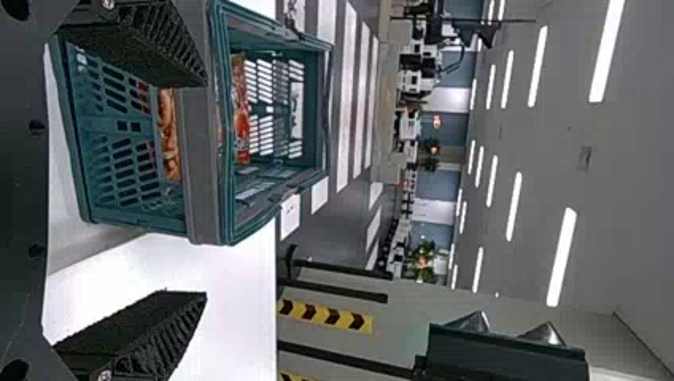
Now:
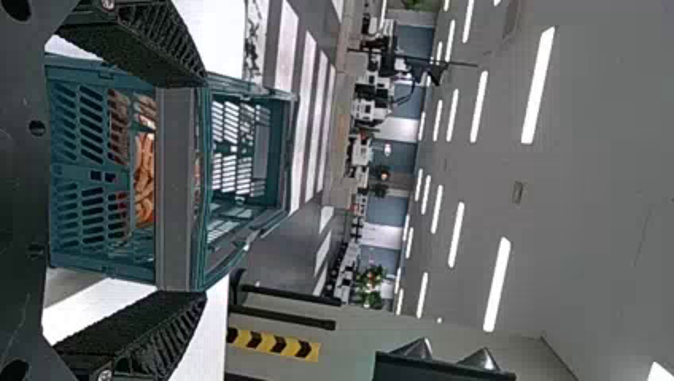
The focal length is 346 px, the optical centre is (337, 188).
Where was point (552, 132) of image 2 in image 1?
[627, 87]
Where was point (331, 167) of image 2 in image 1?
[378, 142]
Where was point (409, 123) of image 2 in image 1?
[459, 92]
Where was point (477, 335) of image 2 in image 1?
[539, 310]
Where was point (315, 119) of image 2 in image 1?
[360, 94]
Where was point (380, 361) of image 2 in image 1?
[435, 333]
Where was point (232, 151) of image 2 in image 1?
[268, 112]
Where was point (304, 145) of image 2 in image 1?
[350, 119]
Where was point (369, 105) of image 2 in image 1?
[416, 76]
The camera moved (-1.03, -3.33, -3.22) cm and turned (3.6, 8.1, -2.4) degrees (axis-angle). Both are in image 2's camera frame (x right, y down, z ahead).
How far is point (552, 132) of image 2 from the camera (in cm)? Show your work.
Same point in image 1: (627, 87)
Lens distortion: small
Corrected for the turn = (627, 87) rotated by (-3.6, -8.1, 2.4) degrees = (552, 129)
Shift in y = 129 - 132 = -3 px, too small to triangulate
Estimated depth ≈ 341.1 cm
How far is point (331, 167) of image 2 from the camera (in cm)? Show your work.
Same point in image 1: (378, 142)
Lens distortion: small
Corrected for the turn = (378, 142) rotated by (-3.6, -8.1, 2.4) degrees = (330, 165)
Shift in y = 165 - 167 = -2 px, too small to triangulate
Estimated depth ≈ 696.4 cm
